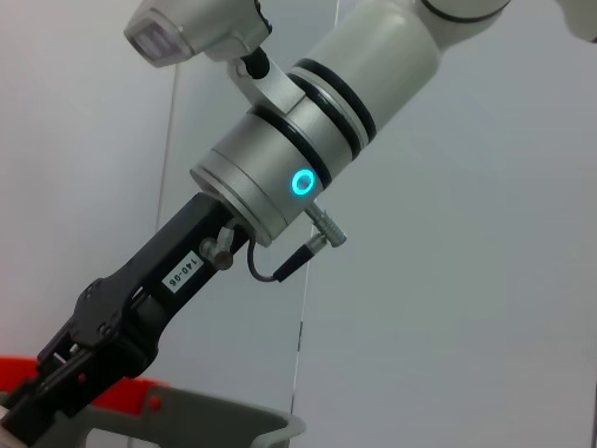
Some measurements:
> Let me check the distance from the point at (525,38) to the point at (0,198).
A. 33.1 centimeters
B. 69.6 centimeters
B. 69.6 centimeters
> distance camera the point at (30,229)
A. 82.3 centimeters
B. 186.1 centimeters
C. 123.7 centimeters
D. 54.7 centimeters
D. 54.7 centimeters
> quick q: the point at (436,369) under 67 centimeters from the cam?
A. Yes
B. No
B. No
